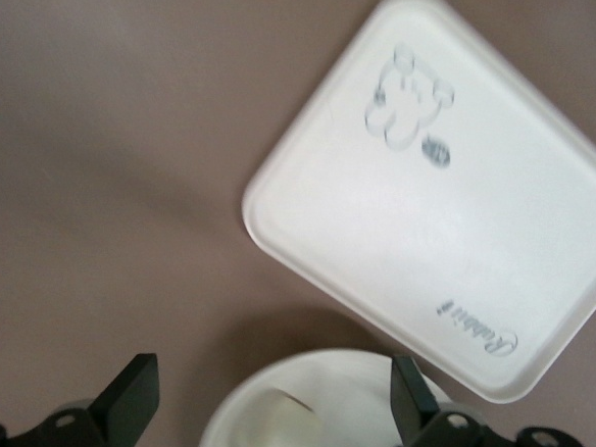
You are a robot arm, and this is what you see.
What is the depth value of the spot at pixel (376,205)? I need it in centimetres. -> 31 cm
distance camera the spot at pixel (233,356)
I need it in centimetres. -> 32 cm
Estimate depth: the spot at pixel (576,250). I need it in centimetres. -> 34 cm
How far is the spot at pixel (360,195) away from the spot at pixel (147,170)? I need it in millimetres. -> 162 mm
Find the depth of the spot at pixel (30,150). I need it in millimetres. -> 279 mm
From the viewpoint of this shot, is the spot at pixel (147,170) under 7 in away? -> no
